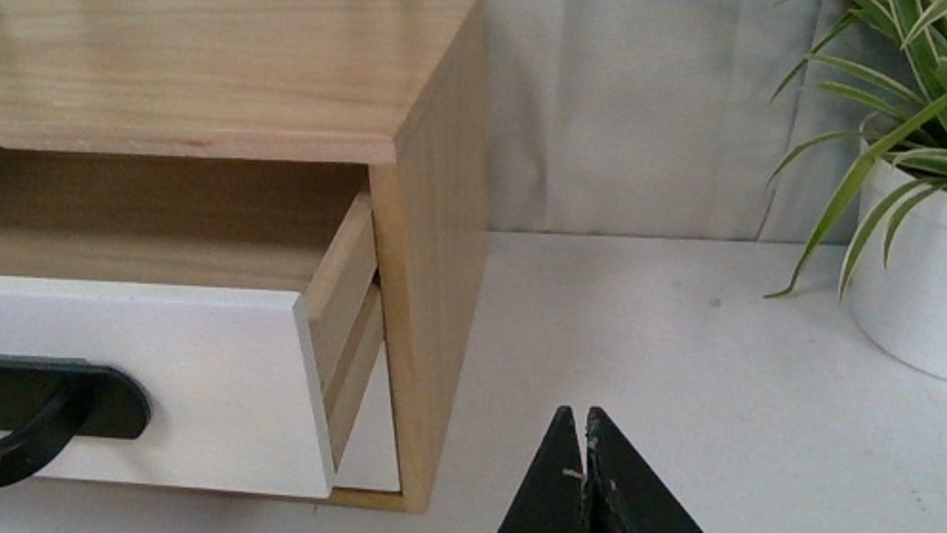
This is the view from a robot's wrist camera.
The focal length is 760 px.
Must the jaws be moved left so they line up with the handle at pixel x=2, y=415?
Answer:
Yes.
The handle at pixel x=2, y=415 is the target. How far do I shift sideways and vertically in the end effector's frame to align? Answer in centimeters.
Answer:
16.4 centimeters left; 9.3 centimeters down.
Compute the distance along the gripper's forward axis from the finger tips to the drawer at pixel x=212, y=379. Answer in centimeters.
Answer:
About 10.2 centimeters.
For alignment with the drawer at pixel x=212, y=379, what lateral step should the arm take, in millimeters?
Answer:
94 millimeters left.
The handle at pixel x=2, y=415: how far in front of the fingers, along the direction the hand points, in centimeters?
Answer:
About 10.2 centimeters.
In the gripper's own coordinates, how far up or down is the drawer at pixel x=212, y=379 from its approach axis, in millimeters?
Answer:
78 millimeters down.
